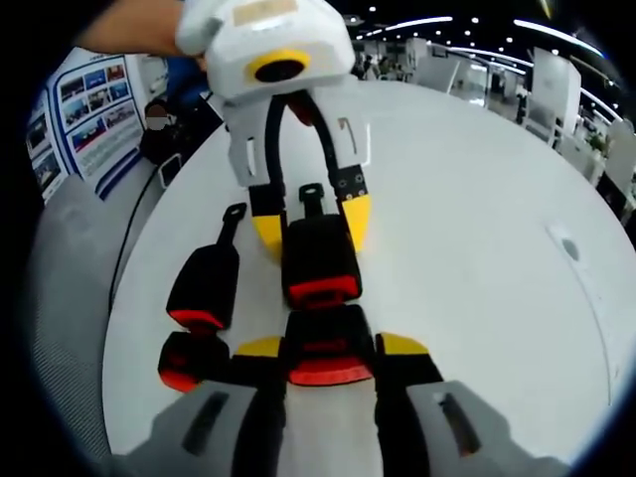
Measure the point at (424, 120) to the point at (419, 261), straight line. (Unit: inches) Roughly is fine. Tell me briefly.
Roughly 17 inches.
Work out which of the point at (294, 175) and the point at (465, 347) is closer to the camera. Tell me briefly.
The point at (465, 347), by the look of it.
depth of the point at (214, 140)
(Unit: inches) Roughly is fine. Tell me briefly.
About 20 inches.
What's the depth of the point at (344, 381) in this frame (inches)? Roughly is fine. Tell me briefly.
Looks like 4 inches.
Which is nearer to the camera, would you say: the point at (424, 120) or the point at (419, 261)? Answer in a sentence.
The closer one is the point at (419, 261).
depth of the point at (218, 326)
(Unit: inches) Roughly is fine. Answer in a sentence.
The depth is 5 inches.
